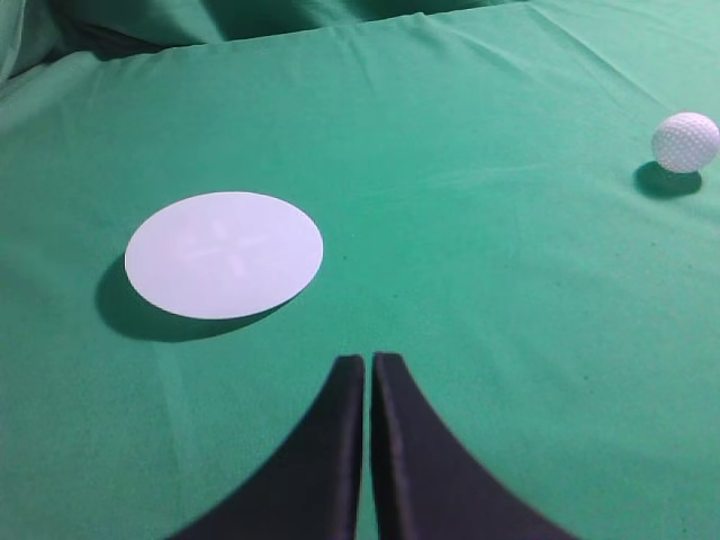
Depth of the surface at (x=225, y=316) from the viewer, in cm? Round it. Leave out the unit.
30
Depth of the surface at (x=547, y=491) from the viewer, in cm? Round it. Leave out the unit.
22
Depth of the surface at (x=244, y=219) from the viewer, in cm? Round it. Leave out the unit.
37
Depth of the surface at (x=492, y=160) from the viewer, in cm? Round it. Leave out the unit.
41
